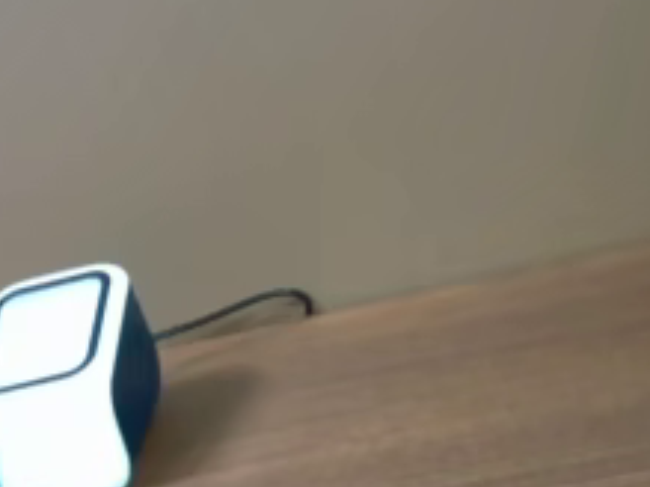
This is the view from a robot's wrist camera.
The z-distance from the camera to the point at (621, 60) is 22.2 in.
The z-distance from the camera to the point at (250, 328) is 26.0 in.
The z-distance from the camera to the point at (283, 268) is 25.3 in.
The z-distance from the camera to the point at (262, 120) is 23.8 in.
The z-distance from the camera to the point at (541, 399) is 18.7 in.
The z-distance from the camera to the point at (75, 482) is 20.0 in.
